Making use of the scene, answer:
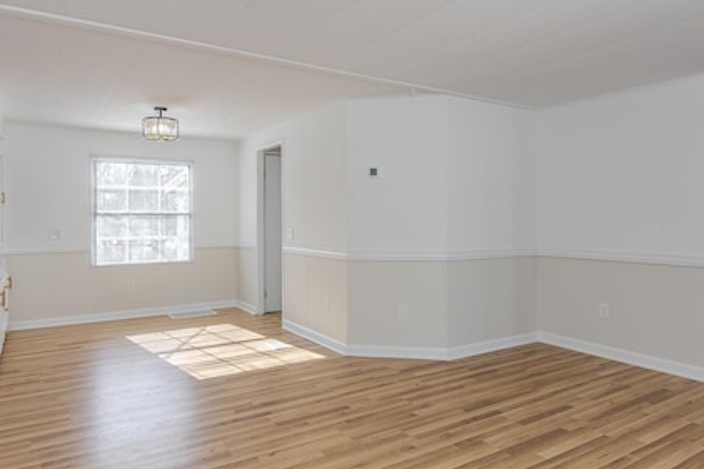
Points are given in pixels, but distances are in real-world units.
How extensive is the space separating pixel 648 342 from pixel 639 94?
2.10 meters

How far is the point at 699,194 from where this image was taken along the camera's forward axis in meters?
3.95

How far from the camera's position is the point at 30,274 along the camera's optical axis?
6019 mm

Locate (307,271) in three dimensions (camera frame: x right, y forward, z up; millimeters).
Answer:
(-459, 5394, -383)

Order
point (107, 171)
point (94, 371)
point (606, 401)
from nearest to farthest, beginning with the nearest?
1. point (606, 401)
2. point (94, 371)
3. point (107, 171)

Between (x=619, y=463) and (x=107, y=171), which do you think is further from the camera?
(x=107, y=171)

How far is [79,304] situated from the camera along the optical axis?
630 centimetres

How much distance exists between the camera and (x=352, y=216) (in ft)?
15.7

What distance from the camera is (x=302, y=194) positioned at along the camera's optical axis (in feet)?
17.8

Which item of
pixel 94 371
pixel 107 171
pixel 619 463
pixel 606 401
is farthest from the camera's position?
pixel 107 171

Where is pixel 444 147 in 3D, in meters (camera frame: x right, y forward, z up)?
(0.83, 4.61, 0.78)

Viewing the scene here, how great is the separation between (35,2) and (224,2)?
95 centimetres

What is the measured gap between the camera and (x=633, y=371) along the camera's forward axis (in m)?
4.21

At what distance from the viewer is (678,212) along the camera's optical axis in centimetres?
410

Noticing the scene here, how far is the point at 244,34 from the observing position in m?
3.10

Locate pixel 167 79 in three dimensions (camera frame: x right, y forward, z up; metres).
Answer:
(-1.45, 4.08, 1.22)

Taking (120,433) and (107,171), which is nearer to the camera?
(120,433)

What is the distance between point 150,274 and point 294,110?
3.08m

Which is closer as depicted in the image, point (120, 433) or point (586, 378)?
point (120, 433)

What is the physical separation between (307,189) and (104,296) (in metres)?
3.10

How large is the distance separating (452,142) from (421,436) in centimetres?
265

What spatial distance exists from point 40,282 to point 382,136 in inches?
173

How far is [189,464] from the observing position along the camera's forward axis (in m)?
2.66
